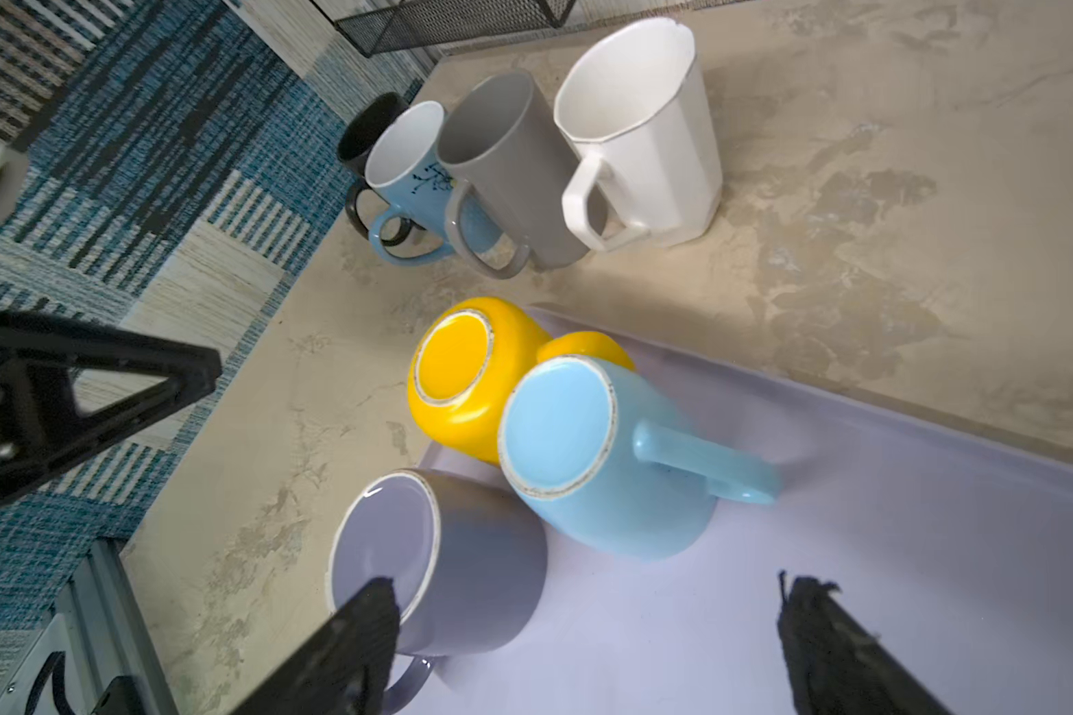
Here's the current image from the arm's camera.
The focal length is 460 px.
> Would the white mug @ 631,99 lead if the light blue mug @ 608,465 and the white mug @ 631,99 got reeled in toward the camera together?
No.
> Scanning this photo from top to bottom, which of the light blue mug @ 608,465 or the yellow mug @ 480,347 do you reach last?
The light blue mug.
